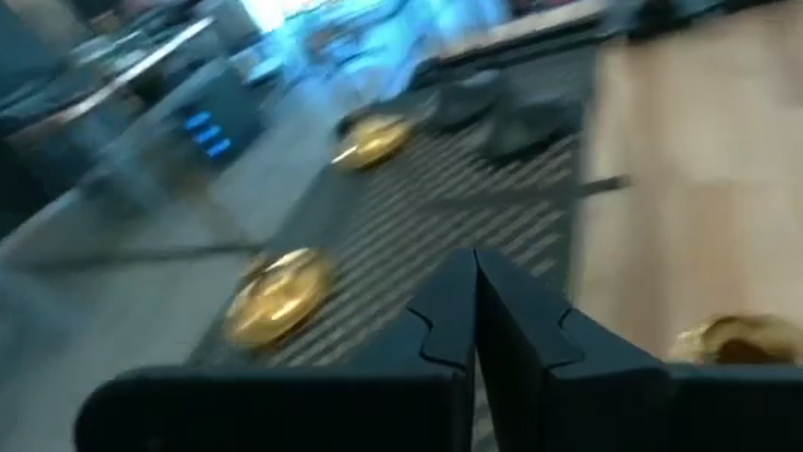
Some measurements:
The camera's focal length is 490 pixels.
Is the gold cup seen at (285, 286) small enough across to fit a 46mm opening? No
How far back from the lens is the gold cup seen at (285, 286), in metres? 0.278
